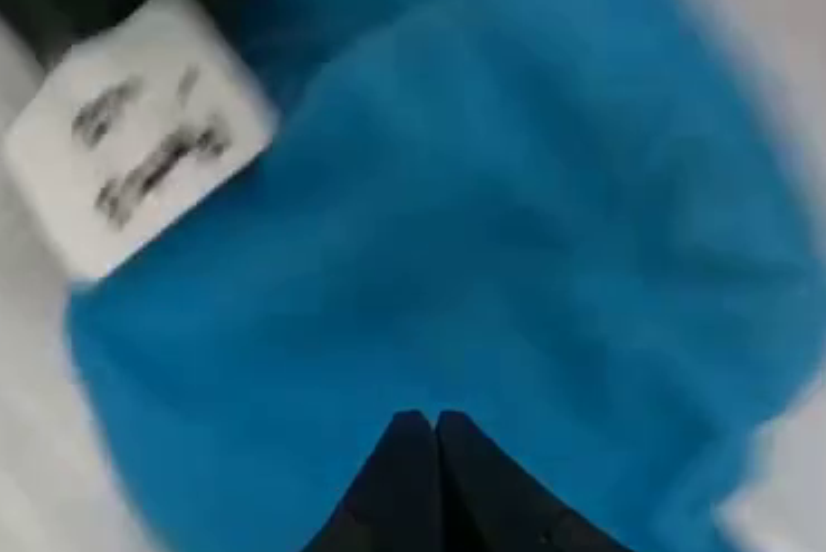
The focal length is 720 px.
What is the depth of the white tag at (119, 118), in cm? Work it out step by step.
Actual size ≈ 3.9 cm
Edge pixels: (70, 53), (187, 208)
Apparent size = √((187 - 70)² + (208 - 53)²) = 194 px
Distance = focal length × actual size / apparent size = 720 × 3.9 / 194 = 14.5 cm
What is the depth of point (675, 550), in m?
0.165
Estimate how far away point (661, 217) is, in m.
0.187
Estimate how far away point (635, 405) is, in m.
0.173
